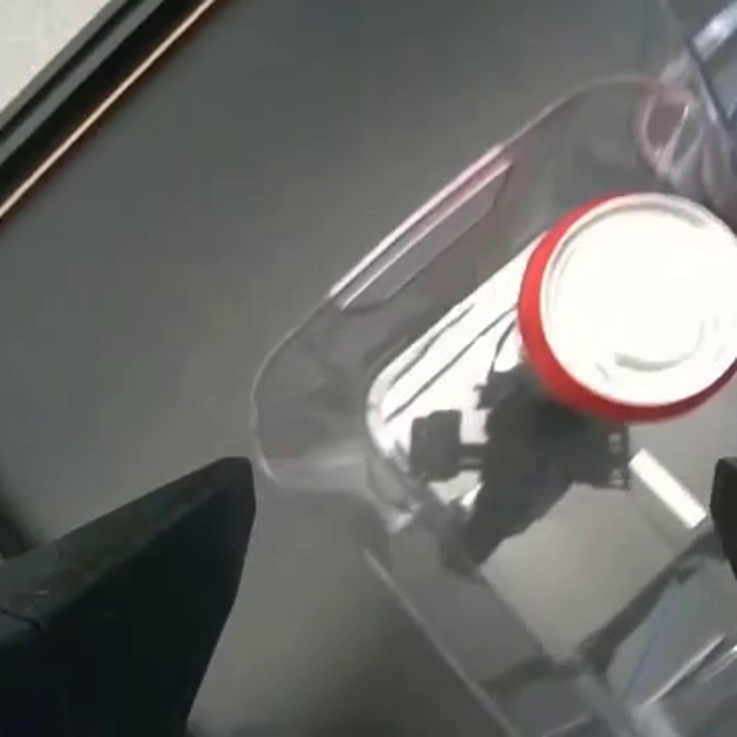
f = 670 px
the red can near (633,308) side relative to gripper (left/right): Right.
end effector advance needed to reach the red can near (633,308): 7 cm.
